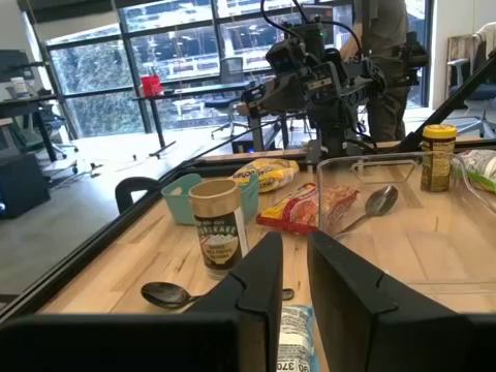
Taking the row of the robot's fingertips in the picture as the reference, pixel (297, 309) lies below it.
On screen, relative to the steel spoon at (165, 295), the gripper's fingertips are higher.
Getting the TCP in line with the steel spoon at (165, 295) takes 12.3cm to the left and 18.0cm down.
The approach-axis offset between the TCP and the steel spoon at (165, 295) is 21.0cm.
